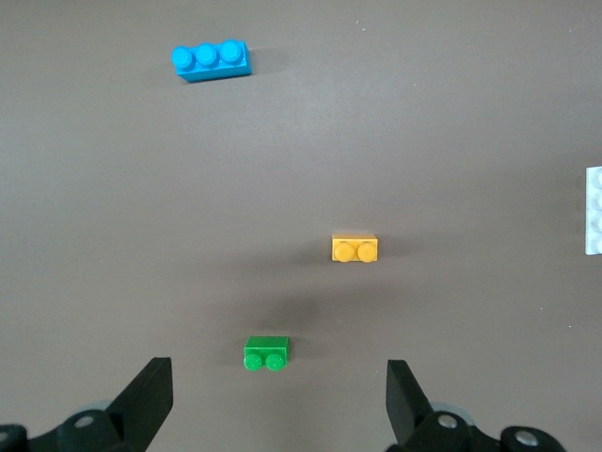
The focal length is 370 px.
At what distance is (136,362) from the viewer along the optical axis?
587 mm

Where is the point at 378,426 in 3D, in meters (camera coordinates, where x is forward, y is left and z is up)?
(0.593, -0.122, -0.321)

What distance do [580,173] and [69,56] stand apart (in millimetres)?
741

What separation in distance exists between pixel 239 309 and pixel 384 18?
463 mm

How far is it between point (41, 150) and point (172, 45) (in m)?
0.25

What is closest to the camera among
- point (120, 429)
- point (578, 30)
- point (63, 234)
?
point (120, 429)

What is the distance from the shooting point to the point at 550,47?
485mm

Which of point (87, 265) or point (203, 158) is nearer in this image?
point (203, 158)

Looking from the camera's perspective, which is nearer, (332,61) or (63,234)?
(332,61)

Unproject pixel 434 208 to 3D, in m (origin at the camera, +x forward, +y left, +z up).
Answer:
(0.529, -0.189, 0.031)

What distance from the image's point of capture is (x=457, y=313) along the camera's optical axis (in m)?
0.56

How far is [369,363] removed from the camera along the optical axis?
574 millimetres

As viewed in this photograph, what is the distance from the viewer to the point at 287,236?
1.782ft

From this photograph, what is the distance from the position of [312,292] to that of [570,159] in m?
0.41

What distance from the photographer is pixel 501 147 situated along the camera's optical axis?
20.09 inches

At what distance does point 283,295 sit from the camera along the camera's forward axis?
22.00 inches

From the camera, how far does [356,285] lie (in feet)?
1.81

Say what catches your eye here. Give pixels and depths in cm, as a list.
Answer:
- green brick (268, 353): 53.3 cm
- yellow block (355, 249): 50.2 cm
